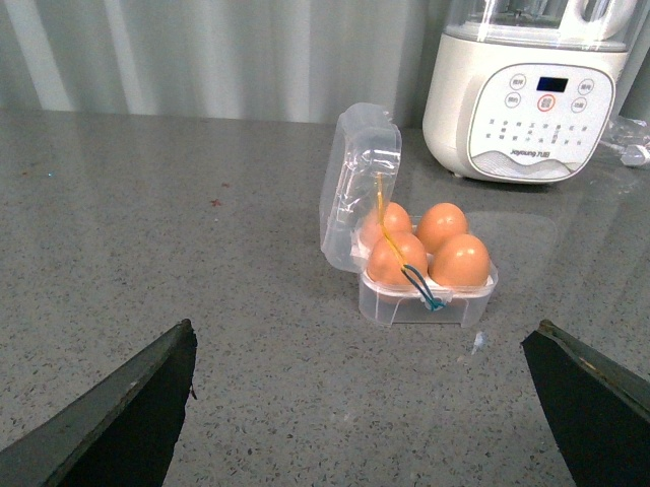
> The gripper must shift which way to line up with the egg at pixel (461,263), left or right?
right
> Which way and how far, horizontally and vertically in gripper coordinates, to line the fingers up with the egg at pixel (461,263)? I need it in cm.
right by 8.5, down by 7.7
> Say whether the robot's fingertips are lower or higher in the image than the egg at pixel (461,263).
lower
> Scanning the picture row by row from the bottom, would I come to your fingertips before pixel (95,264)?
yes
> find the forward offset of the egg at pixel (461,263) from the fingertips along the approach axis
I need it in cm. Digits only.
15.7
